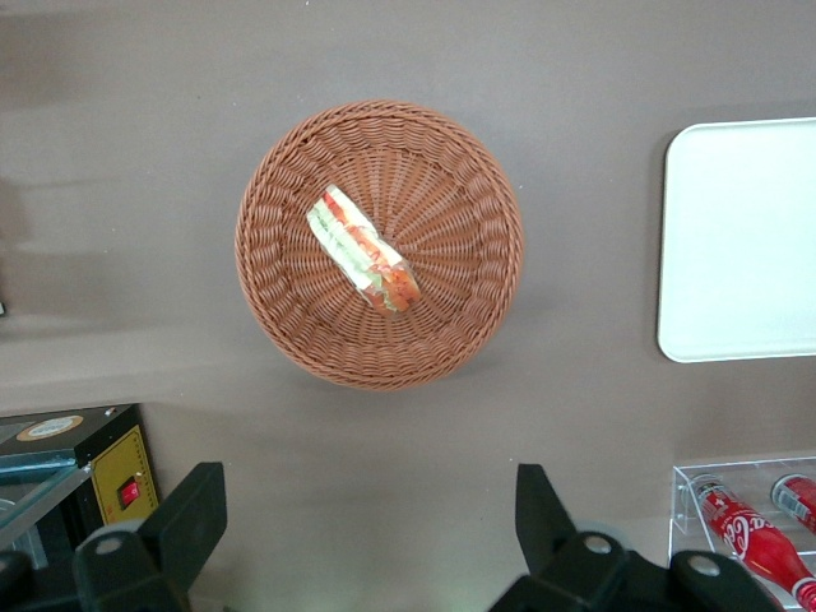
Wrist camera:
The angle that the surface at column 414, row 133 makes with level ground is 46 degrees.
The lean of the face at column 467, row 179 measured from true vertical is 45 degrees.
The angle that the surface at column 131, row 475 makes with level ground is 89 degrees.
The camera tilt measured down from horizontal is 79 degrees.
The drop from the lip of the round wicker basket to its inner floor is 5 cm.
